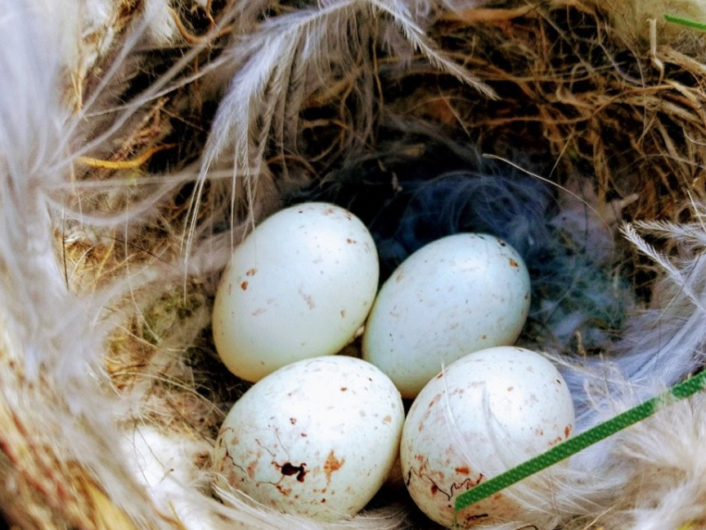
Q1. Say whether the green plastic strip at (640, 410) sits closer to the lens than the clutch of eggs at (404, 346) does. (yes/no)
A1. yes

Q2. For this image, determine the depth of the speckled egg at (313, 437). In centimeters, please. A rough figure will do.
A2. 10

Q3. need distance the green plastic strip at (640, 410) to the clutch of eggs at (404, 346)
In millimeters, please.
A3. 30

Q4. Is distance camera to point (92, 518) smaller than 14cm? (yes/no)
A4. yes

